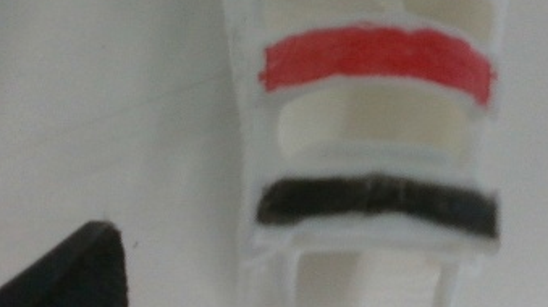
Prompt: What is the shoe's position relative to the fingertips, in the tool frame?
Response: 0.5 centimeters right, 3.5 centimeters up and 1.8 centimeters forward

